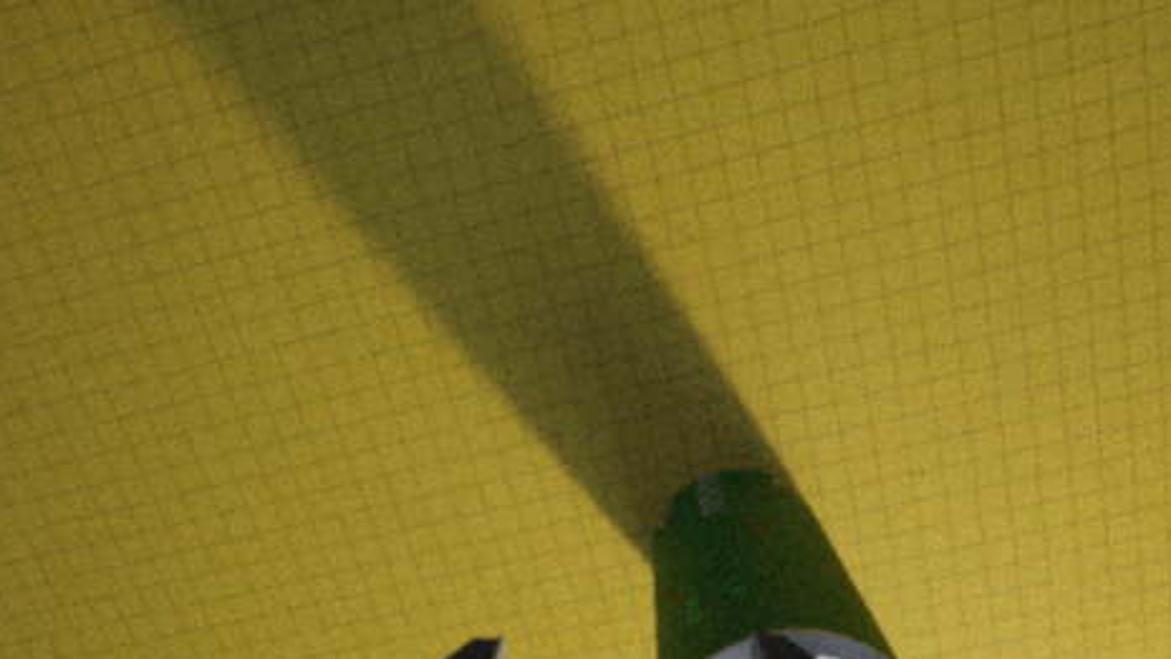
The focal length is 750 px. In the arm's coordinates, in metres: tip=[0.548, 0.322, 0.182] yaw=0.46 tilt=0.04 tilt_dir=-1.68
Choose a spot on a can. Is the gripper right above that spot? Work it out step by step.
Can: at (707, 614)
Where the gripper would land: (633, 401)
Error right in the picture: about 0.020 m
Error up in the picture: about -0.032 m
Picture right, in the arm's axes = (cos(yaw), sin(yaw)) = (cos(0.46), sin(0.46)) = (0.896, 0.444)
Picture up, in the arm's axes = (-sin(yaw), cos(yaw)) = (-0.444, 0.896)
Move = error right * picture right + error up * picture up = 0.020 * (0.896, 0.444) + (-0.032) * (-0.444, 0.896) = (0.032, -0.020) m
Target = tip + move = (0.548, 0.322) + (0.032, -0.020) = (0.580, 0.302) m
Length of the move = sqrt(0.032^2 + (-0.020)^2) = 0.038 m
Lined up (within 0.02 m)? 0.038 >= 0.02, so no
